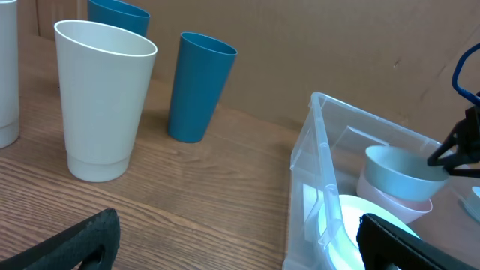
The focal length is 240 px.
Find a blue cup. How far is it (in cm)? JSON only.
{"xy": [207, 55], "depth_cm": 33.7}
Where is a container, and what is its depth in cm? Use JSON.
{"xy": [342, 130], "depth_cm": 48.4}
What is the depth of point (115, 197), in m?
0.28
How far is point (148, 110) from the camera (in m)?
0.47
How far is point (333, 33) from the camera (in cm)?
51.6
